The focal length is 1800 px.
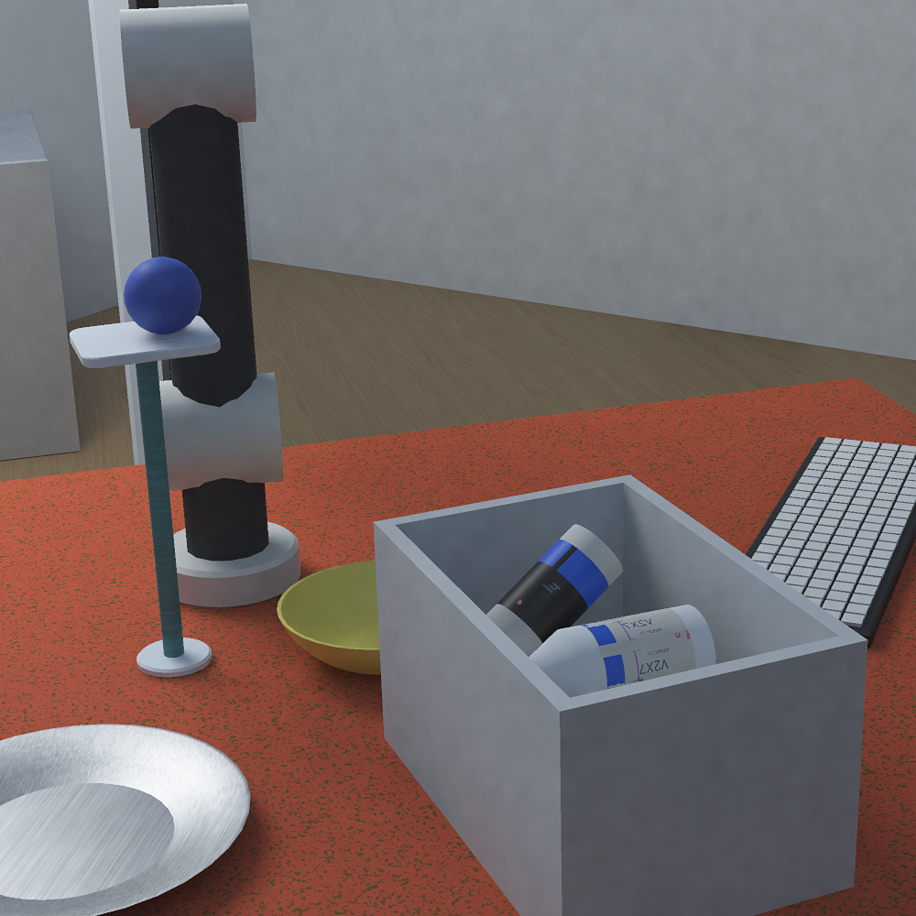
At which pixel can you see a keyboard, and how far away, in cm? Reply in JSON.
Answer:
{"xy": [845, 528], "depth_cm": 159.6}

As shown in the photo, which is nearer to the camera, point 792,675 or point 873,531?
point 792,675

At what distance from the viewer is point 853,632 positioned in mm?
1064

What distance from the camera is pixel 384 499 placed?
1.739m

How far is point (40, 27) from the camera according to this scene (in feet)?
14.676

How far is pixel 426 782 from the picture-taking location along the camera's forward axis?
4.032ft

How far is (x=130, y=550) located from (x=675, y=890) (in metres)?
0.743

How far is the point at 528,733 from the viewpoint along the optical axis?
103.4 cm

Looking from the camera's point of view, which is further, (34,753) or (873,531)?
(873,531)

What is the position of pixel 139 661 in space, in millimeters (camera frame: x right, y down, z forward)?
(-251, 161, 1415)

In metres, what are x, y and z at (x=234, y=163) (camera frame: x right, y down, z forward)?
(-0.181, -0.238, 1.452)

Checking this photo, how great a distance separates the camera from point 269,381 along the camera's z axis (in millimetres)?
1502

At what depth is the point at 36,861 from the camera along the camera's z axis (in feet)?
3.807

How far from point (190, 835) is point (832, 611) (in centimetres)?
55.8

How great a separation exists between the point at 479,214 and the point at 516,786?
150.13 inches

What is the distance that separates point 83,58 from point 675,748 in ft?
12.896

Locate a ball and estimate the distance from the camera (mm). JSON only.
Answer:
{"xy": [162, 295], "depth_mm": 1300}

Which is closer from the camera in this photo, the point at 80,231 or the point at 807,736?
the point at 807,736

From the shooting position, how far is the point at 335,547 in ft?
5.361
